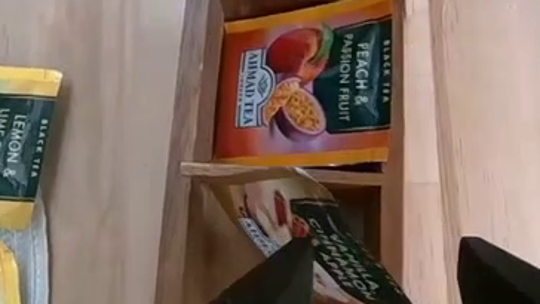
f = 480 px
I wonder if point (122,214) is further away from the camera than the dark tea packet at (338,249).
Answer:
yes
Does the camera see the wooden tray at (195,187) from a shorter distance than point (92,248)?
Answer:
yes
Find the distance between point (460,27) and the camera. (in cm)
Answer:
About 22.7 cm from the camera.
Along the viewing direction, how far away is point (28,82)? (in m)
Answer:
Around 0.219 m.
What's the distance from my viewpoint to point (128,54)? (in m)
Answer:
Estimated at 0.227 m.
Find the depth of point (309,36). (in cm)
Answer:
It's roughly 18.9 cm from the lens.
